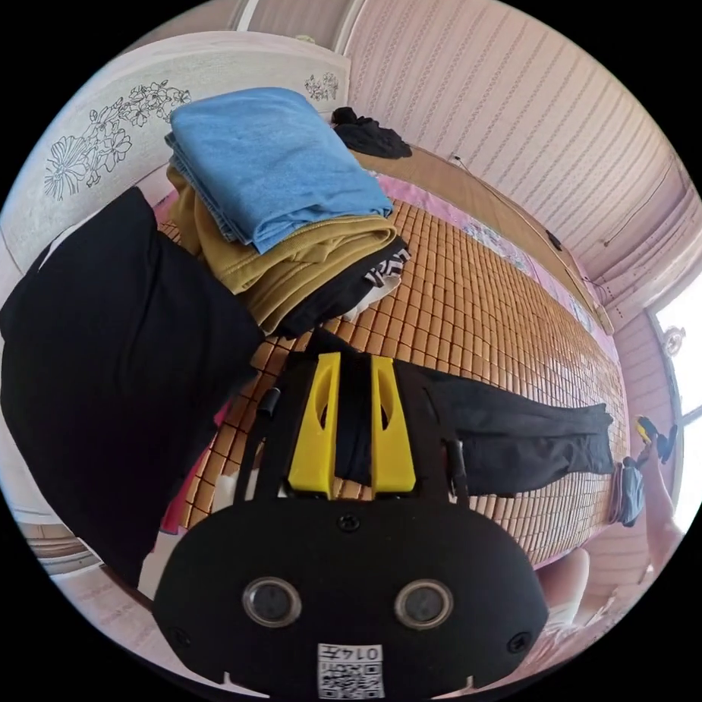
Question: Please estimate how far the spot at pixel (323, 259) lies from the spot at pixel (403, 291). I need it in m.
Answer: 0.213 meters

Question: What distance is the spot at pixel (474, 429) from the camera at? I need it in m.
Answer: 0.285 meters

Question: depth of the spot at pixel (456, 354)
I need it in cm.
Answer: 35.1 centimeters

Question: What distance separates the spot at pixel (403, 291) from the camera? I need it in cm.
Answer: 38.0 centimeters

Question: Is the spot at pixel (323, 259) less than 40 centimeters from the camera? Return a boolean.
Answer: true

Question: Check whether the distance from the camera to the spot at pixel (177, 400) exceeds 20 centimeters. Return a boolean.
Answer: false

